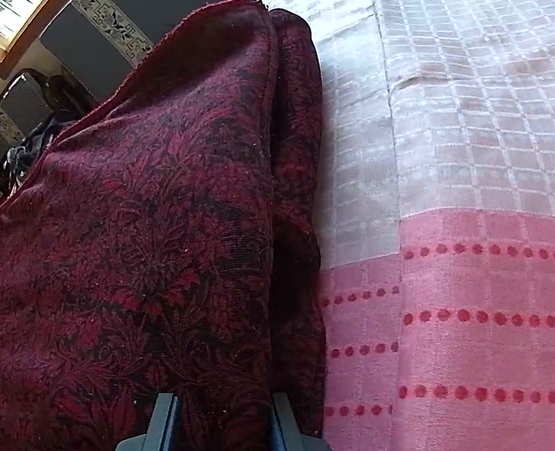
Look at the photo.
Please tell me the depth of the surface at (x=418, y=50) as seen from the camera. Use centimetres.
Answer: 20.8 cm
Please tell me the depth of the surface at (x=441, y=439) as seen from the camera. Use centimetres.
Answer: 9.3 cm
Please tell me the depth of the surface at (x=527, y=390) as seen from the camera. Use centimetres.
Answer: 9.2 cm
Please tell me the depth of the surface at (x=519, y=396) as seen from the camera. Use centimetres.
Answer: 9.2 cm
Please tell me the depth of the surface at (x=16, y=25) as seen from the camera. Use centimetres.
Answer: 151.0 cm
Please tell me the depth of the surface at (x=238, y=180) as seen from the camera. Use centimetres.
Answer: 16.1 cm
